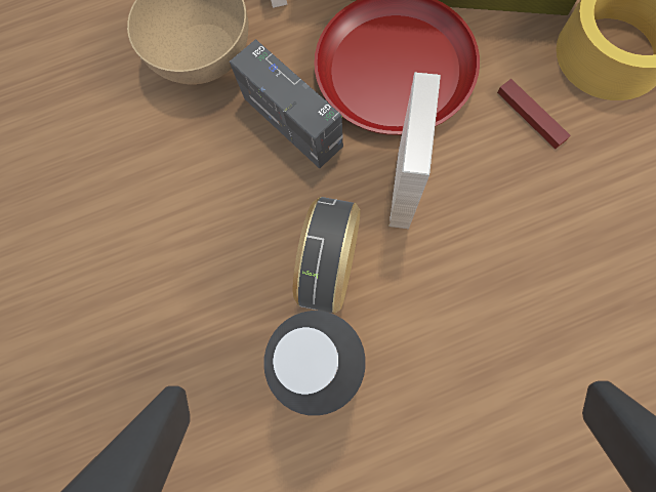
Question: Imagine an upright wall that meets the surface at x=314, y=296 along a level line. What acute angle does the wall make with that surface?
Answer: 30°

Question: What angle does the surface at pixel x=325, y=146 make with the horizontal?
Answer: 90°

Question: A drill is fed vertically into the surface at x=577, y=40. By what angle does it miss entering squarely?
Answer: 90°

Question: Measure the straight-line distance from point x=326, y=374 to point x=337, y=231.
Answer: 12.5 centimetres

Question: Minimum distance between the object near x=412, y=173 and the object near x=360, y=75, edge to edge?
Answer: 0.8 centimetres

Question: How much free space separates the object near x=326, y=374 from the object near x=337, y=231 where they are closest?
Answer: 0.7 centimetres

